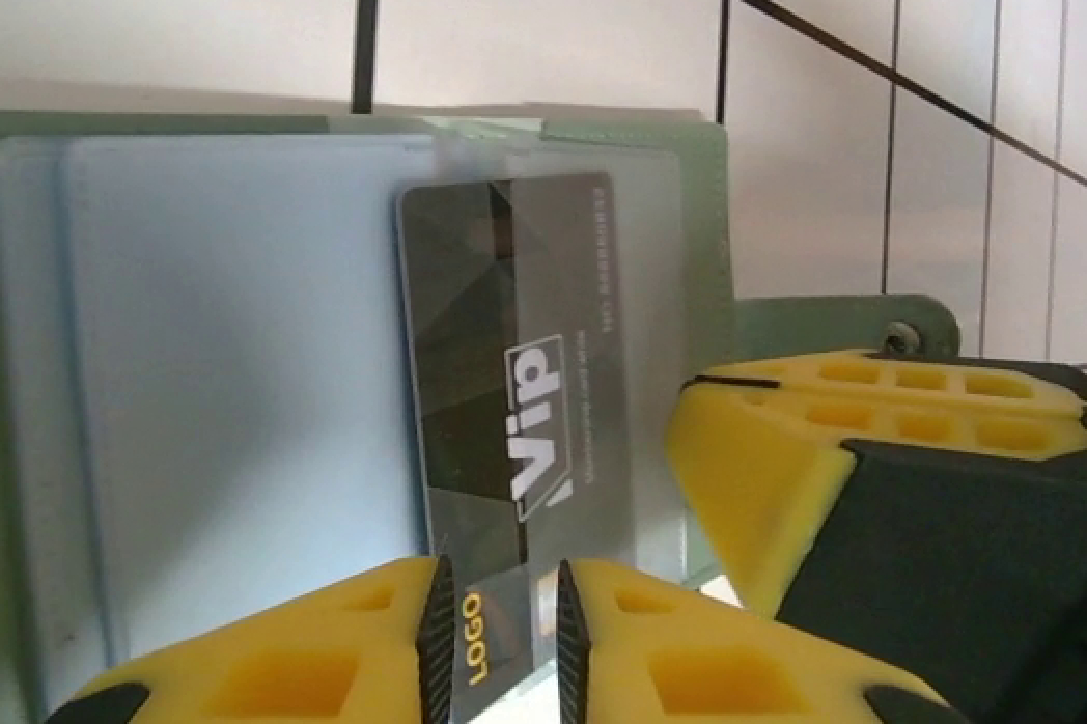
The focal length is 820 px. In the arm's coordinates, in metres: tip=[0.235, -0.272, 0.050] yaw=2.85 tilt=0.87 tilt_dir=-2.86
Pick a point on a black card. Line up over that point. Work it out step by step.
Black card: pixel (509, 355)
Going straight down, the gripper lands at: (338, 530)
Offset right in the picture ~ 0.033 m
Offset up in the picture ~ 0.022 m
Picture right, in the arm's axes = (cos(yaw), sin(yaw)) = (cos(2.85), sin(2.85)) = (-0.958, 0.287)
Picture up, in the arm's axes = (-sin(yaw), cos(yaw)) = (-0.287, -0.958)
Move = offset right * picture right + offset up * picture up = 0.033 * (-0.958, 0.287) + 0.022 * (-0.287, -0.958) = (-0.038, -0.012) m
New position = tip + move = (0.235, -0.272) + (-0.038, -0.012) = (0.197, -0.284) m
Length of the move = sqrt((-0.038)**2 + (-0.012)**2) = 0.040 m
Lined up before moving (within 0.02 m)? 0.040 >= 0.02, so no
